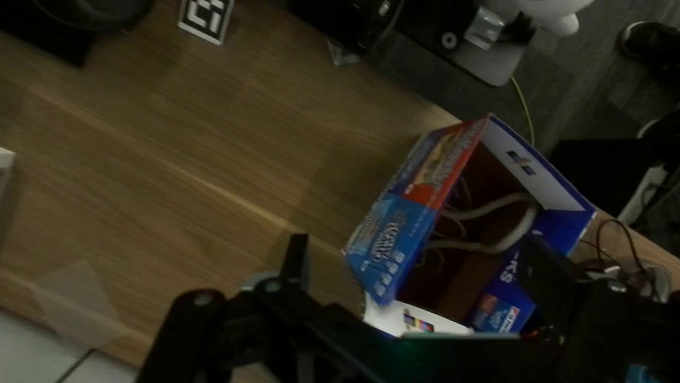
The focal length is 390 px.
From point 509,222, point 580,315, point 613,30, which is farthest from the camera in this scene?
point 613,30

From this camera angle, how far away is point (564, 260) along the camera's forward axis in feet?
0.438

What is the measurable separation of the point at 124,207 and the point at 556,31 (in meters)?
0.646

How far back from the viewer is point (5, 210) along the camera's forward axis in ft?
1.921

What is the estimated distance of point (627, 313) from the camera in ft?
0.327

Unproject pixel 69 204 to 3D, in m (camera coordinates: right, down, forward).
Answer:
(-0.413, 0.016, 0.593)

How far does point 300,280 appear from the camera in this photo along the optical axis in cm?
12.6

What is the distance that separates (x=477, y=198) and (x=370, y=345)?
60.4 centimetres

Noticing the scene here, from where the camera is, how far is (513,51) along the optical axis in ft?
1.705

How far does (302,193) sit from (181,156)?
0.194 m

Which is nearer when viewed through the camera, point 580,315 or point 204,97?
point 580,315

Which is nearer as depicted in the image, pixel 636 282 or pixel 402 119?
pixel 402 119

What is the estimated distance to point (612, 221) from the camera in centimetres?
69.0

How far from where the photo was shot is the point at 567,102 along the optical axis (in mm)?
1395

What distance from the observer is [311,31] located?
596mm

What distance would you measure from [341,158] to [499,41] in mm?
277

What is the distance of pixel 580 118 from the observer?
4.617ft

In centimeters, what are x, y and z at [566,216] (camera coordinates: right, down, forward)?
(26.6, 2.7, 46.2)

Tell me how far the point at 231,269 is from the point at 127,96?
12.09 inches

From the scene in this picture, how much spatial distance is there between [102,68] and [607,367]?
67.8cm

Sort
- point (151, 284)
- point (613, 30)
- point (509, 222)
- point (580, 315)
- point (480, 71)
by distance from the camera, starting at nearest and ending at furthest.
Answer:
point (580, 315) < point (480, 71) < point (509, 222) < point (151, 284) < point (613, 30)

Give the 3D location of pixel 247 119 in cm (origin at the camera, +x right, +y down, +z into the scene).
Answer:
(-14.7, -11.4, 60.5)

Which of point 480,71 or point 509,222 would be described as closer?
point 480,71
